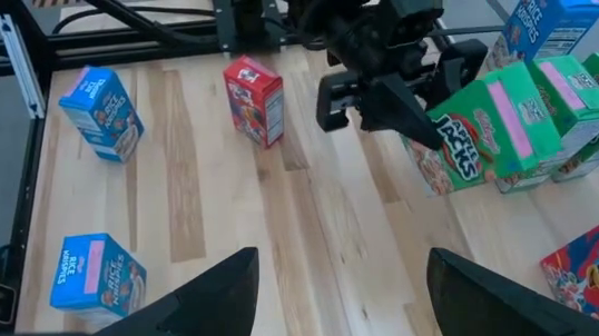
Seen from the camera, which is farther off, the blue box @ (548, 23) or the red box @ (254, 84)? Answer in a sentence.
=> Comparing the red box @ (254, 84) and the blue box @ (548, 23), the more distant object is the red box.
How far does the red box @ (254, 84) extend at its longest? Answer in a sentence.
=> The maximum extent of the red box @ (254, 84) is roughly 5.2 inches.
